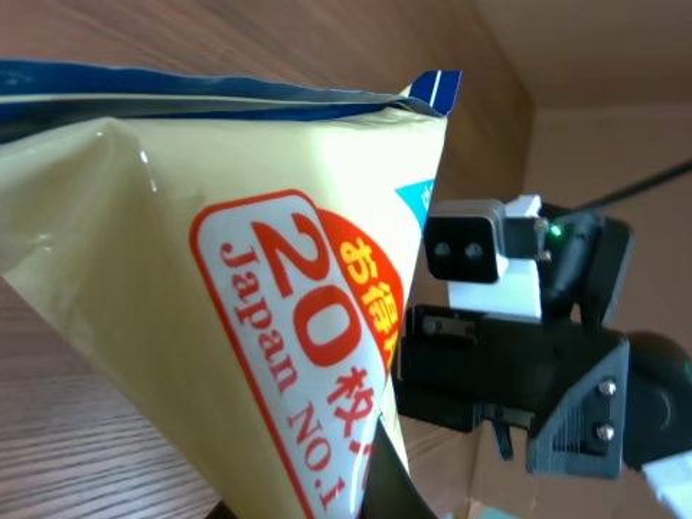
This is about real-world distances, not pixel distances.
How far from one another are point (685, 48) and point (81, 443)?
2.833 ft

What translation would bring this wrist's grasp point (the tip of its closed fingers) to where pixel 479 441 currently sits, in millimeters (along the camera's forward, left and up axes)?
(798, -257, -311)

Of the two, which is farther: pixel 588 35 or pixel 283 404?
pixel 588 35

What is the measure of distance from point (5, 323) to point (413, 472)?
59.0cm

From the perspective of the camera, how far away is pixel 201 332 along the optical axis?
0.216 ft

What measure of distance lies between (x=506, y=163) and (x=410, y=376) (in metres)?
0.655

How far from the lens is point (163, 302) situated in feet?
0.217

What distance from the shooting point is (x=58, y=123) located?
6.9cm

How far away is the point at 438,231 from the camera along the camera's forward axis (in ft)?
0.814

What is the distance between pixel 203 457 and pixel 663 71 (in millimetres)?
905

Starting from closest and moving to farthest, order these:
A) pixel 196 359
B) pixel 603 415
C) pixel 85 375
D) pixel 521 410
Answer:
pixel 196 359 < pixel 603 415 < pixel 521 410 < pixel 85 375

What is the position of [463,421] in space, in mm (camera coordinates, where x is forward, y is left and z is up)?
(260, -65, -89)

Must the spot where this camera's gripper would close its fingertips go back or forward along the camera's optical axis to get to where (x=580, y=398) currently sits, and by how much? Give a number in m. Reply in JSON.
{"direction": "forward", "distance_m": 0.124}

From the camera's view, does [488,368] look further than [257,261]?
Yes

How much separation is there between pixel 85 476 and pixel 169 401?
0.910 feet

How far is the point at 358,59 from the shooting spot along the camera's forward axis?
44.8 cm

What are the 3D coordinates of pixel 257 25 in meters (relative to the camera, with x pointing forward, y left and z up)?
(0.344, 0.066, 0.174)

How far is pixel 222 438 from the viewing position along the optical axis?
0.065 m

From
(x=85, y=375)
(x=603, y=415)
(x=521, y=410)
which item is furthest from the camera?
(x=85, y=375)

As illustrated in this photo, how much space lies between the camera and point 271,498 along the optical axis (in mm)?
60

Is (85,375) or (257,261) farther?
(85,375)

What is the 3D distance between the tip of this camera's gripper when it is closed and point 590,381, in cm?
17.2

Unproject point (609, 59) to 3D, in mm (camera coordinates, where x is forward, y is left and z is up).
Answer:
(735, -406, 309)

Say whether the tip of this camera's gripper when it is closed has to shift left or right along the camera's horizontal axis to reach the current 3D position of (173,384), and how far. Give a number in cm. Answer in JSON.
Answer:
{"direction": "left", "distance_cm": 2.0}

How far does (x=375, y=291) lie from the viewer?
7.9cm

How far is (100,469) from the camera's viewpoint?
28.7 centimetres

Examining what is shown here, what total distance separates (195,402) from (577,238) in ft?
0.871
